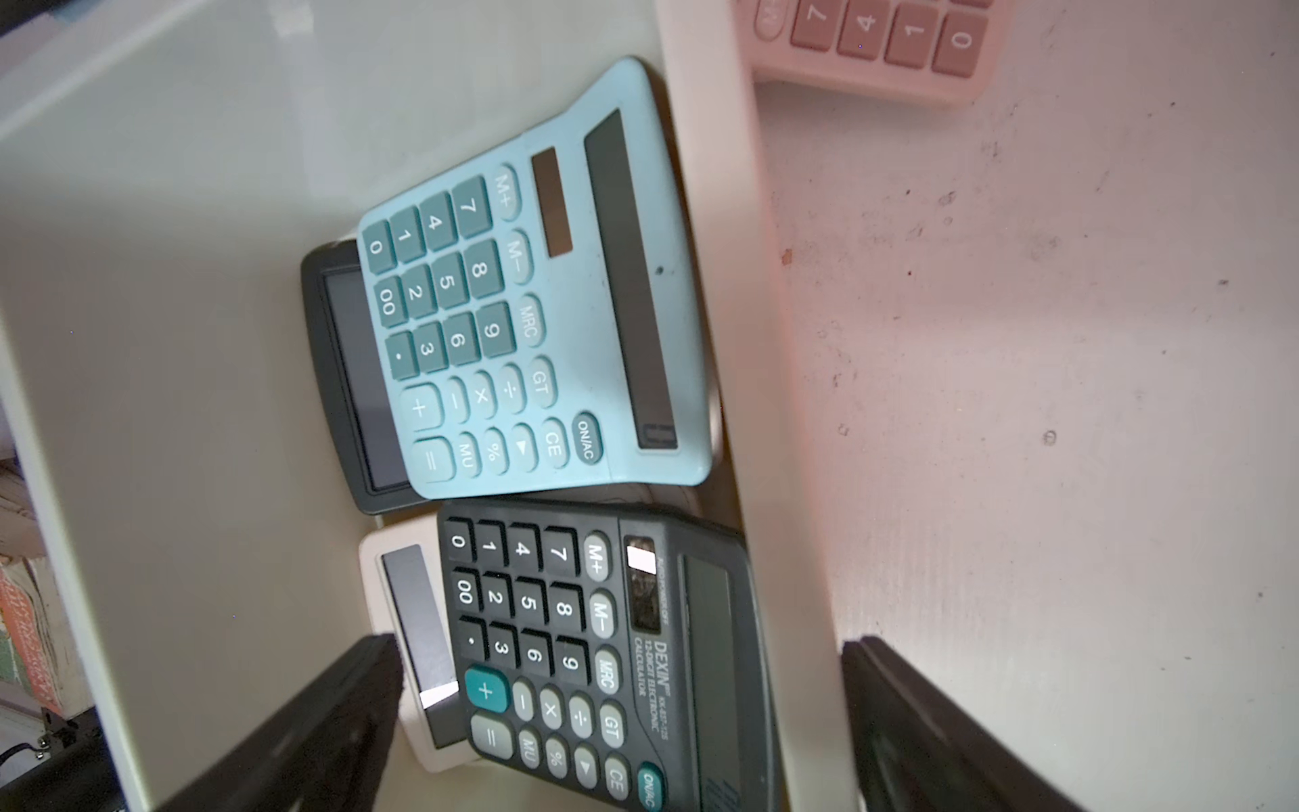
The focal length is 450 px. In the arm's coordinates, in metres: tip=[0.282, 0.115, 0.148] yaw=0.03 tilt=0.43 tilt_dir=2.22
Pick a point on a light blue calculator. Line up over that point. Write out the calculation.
Light blue calculator: at (530, 268)
Going straight down, the gripper lands at: (674, 552)
Gap right in the picture ~ -0.053 m
Gap up in the picture ~ 0.087 m
Picture right, in the arm's axes = (cos(yaw), sin(yaw)) = (cos(0.03), sin(0.03)) = (1.000, 0.030)
Picture up, in the arm's axes = (-sin(yaw), cos(yaw)) = (-0.030, 1.000)
Move = gap right * picture right + gap up * picture up = -0.053 * (1.000, 0.030) + 0.087 * (-0.030, 1.000) = (-0.056, 0.085) m
Target = tip + move = (0.282, 0.115) + (-0.056, 0.085) = (0.226, 0.200) m
Distance to move = sqrt((-0.056)**2 + 0.085**2) = 0.102 m
Lined up before the move (within 0.02 m)? 0.102 >= 0.02, so no
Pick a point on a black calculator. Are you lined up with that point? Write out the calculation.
Black calculator: at (611, 664)
Going straight down, the gripper lands at: (674, 552)
Gap right in the picture ~ -0.023 m
Gap up in the picture ~ -0.045 m
Picture right, in the arm's axes = (cos(yaw), sin(yaw)) = (cos(0.03), sin(0.03)) = (1.000, 0.030)
Picture up, in the arm's axes = (-sin(yaw), cos(yaw)) = (-0.030, 1.000)
Move = gap right * picture right + gap up * picture up = -0.023 * (1.000, 0.030) + (-0.045) * (-0.030, 1.000) = (-0.022, -0.046) m
Target = tip + move = (0.282, 0.115) + (-0.022, -0.046) = (0.260, 0.069) m
Distance to move = sqrt((-0.022)**2 + (-0.046)**2) = 0.051 m
Lined up (within 0.02 m)? 0.051 >= 0.02, so no
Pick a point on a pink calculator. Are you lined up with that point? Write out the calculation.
Pink calculator: at (895, 49)
Going straight down, the gripper lands at: (674, 552)
Gap right in the picture ~ 0.070 m
Gap up in the picture ~ 0.165 m
Picture right, in the arm's axes = (cos(yaw), sin(yaw)) = (cos(0.03), sin(0.03)) = (1.000, 0.030)
Picture up, in the arm's axes = (-sin(yaw), cos(yaw)) = (-0.030, 1.000)
Move = gap right * picture right + gap up * picture up = 0.070 * (1.000, 0.030) + 0.165 * (-0.030, 1.000) = (0.065, 0.167) m
Target = tip + move = (0.282, 0.115) + (0.065, 0.167) = (0.347, 0.282) m
Distance to move = sqrt(0.065**2 + 0.167**2) = 0.179 m
Lined up (within 0.02 m)? 0.179 >= 0.02, so no
